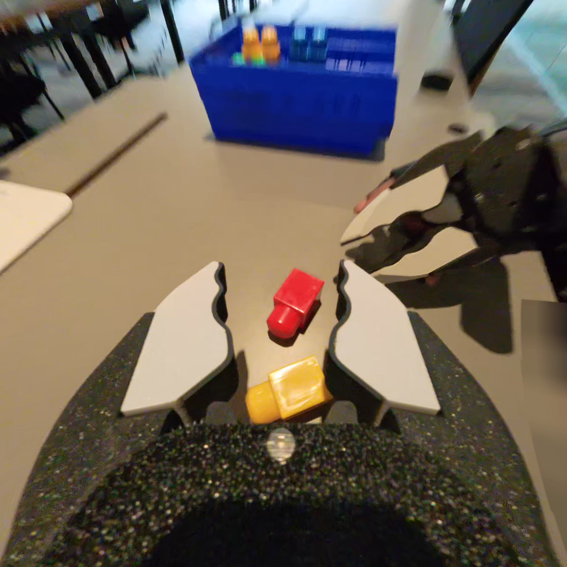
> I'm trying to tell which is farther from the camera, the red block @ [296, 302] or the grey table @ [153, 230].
grey table
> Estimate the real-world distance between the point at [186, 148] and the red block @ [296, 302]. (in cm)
35.0
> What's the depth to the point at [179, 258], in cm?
26.8
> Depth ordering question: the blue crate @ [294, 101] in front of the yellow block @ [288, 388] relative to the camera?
Nope.
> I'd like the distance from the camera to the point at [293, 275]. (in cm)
21.5
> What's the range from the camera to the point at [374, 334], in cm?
8.2
